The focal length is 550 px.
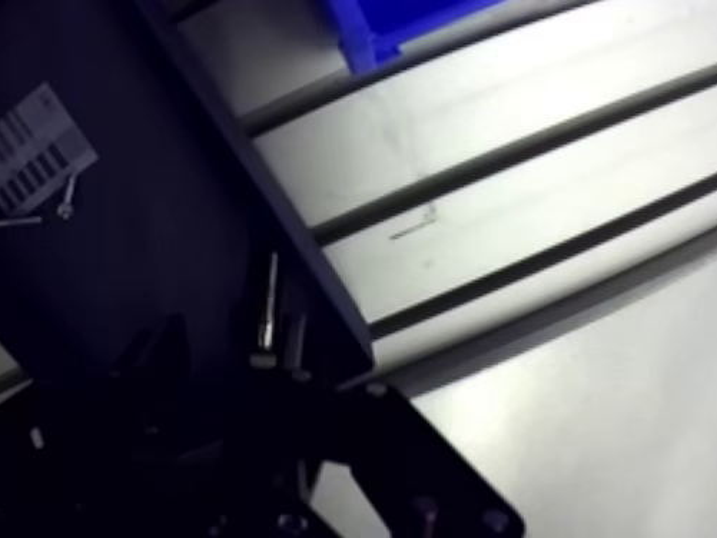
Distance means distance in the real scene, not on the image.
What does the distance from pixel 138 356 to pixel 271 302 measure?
0.07m

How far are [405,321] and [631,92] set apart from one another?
137 millimetres

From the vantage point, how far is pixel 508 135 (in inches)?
7.77

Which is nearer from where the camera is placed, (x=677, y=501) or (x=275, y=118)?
(x=275, y=118)

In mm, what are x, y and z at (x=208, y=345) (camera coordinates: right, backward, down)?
(-62, -220, 32)

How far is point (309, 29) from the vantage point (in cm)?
17.4

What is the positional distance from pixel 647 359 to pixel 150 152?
0.24 metres

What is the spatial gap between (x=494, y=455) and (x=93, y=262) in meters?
0.21

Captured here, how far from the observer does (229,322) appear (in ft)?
0.71

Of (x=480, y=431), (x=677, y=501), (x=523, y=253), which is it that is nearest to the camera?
(x=523, y=253)

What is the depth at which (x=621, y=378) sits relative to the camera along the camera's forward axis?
248 mm

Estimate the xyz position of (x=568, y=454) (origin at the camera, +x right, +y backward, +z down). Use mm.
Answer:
(114, -269, 99)

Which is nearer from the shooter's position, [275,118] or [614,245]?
[275,118]

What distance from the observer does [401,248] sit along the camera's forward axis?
0.22 metres

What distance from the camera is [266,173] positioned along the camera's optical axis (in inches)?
7.16

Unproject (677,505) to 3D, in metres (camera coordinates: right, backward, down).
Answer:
(0.227, -0.312, 0.164)

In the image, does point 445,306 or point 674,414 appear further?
point 674,414

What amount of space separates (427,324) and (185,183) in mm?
116

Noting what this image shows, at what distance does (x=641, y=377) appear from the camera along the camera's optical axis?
0.817ft

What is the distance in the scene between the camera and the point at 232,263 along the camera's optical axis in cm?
20.6

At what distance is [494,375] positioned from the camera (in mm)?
237

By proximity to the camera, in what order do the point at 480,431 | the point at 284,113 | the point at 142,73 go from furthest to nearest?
the point at 480,431, the point at 284,113, the point at 142,73

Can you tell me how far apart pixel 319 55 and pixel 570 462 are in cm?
24.0
